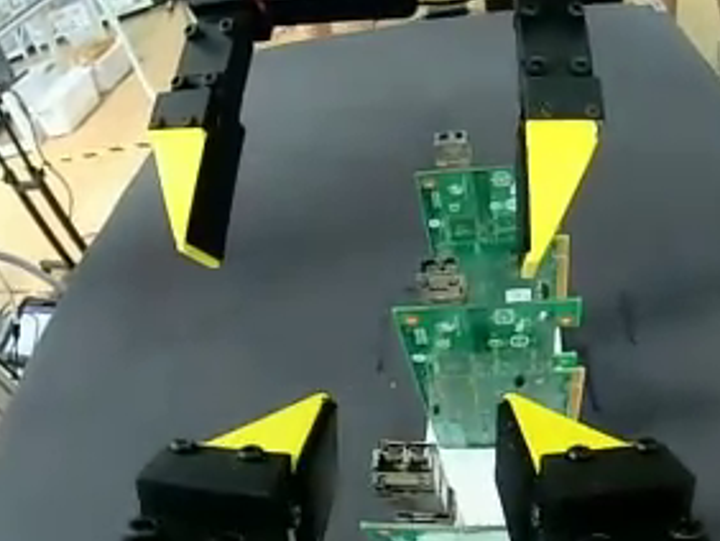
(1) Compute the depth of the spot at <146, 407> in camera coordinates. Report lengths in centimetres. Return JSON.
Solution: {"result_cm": 37.4}
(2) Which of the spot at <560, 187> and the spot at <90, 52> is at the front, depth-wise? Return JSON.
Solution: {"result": "spot at <560, 187>"}
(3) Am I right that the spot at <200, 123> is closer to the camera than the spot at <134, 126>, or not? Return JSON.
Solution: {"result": true}
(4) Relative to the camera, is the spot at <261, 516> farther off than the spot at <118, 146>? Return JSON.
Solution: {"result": false}
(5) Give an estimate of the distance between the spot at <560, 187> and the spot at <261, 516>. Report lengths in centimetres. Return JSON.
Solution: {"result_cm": 10.5}
